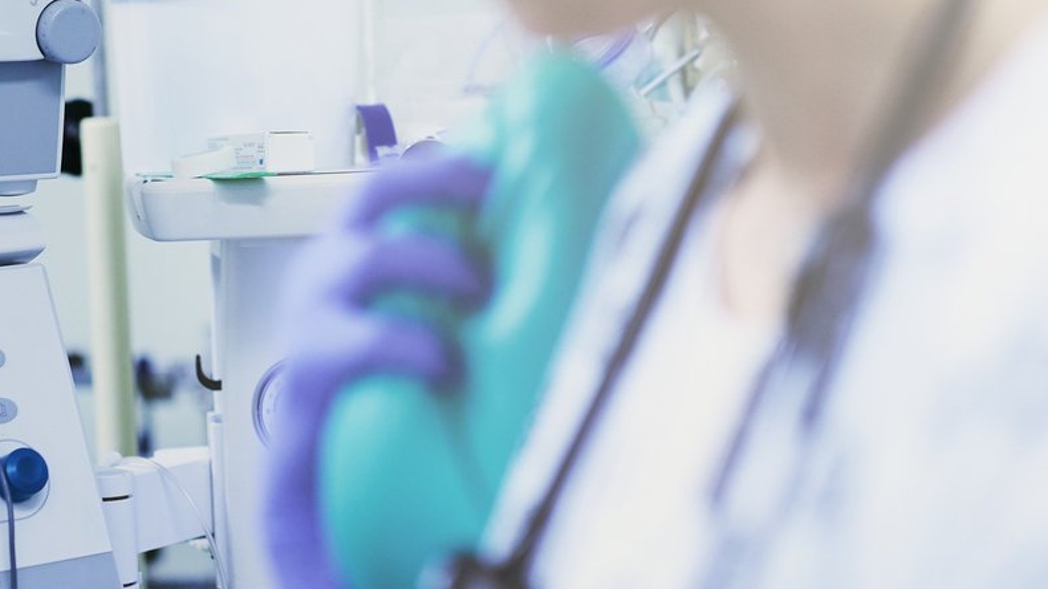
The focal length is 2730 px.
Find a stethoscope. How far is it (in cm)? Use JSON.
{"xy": [804, 344], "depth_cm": 101.1}
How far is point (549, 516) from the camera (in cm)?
105.3
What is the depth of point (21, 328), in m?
1.937
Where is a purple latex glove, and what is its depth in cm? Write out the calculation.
Location: (357, 346)
Endpoints: (277, 576), (423, 161)
Apparent span = sqrt((423 - 277)**2 + (576 - 161)**2) = 440 px
Physical span ~ 17.7 cm
Depth = focal length * physical span / apparent span = 2730 * 17.7 / 440 = 109.8 cm
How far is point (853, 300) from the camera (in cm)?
100.4
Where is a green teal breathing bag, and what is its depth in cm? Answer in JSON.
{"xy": [508, 350], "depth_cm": 107.3}
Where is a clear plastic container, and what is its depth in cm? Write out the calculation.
Location: (234, 52)
Endpoints: (108, 63), (361, 43)
Apparent span = sqrt((361 - 108)**2 + (63 - 43)**2) = 254 px
Physical span ~ 18.2 cm
Depth = focal length * physical span / apparent span = 2730 * 18.2 / 254 = 195.6 cm
